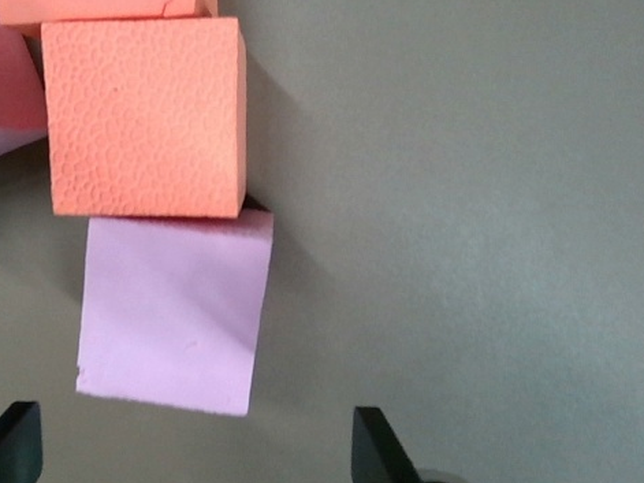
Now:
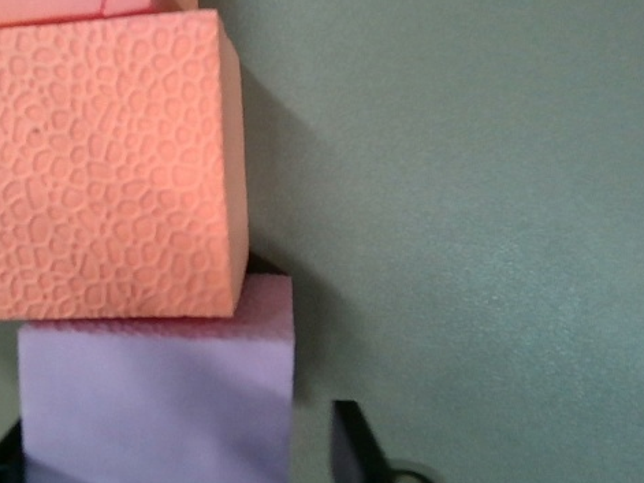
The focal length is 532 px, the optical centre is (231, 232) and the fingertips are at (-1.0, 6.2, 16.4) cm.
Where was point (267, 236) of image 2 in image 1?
[258, 181]
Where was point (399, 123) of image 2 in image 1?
[360, 100]
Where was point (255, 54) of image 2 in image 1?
[257, 43]
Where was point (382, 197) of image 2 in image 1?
[345, 154]
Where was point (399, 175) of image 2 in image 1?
[359, 139]
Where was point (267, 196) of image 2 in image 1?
[261, 150]
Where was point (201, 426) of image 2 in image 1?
[205, 290]
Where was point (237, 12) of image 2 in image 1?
[246, 13]
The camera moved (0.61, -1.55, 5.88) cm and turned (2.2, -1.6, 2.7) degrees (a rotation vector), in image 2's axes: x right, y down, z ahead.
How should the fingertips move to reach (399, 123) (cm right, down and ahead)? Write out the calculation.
Same point in image 1: (360, 100)
Lens distortion: small
Corrected for the turn = (360, 100) rotated by (-2.2, 1.6, -2.7) degrees = (369, 114)
Disparity in x = 369 - 399 = -30 px
Pixels from centre = 369 - 231 = 138 px
Depth = (focal length * move right - pixels from centre * move ahead) / disparity = (532 * 0.61 - 138 * 5.88) / (-30) = (324.52 - 811.44) / (-30) = -486.92 / (-30) = 16.2 cm
Right of the camera = (x - centre x) * depth / focal length = (399 - 231) * 16.2 / 532 = 5.1 cm
Down from the camera = (y - centre y) * depth / focal length = (123 - 232) * 16.2 / 532 = -3.3 cm
From the fingertips = (right, down, depth) - fingertips = (5.1, -3.3, 16.2) - (-1.0, 6.2, 16.4) = (6.1, -9.5, -0.2) cm
If I closed now, would that point be between the fingertips? no
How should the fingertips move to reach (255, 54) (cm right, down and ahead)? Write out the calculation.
Same point in image 1: (257, 43)
Lens distortion: small
Corrected for the turn = (257, 43) rotated by (-2.2, 1.6, -2.7) degrees = (263, 64)
Disparity in y = 64 - 54 = 10 px
Pixels from centre = 64 - 232 = -168 px
Depth = (focal length * move down - pixels from centre * move ahead) / disparity = (532 * (-1.55) - (-168) * 5.88) / 10 = (-824.6 - (-987.84)) / 10 = 163.24 / 10 = 16.3 cm
Right of the camera = (x - centre x) * depth / focal length = (255 - 231) * 16.3 / 532 = 0.7 cm
Down from the camera = (y - centre y) * depth / focal length = (54 - 232) * 16.3 / 532 = -5.5 cm
From the fingertips = (right, down, depth) - fingertips = (0.7, -5.5, 16.3) - (-1.0, 6.2, 16.4) = (1.7, -11.7, -0.1) cm
If I closed now, would that point be between the fingertips? no
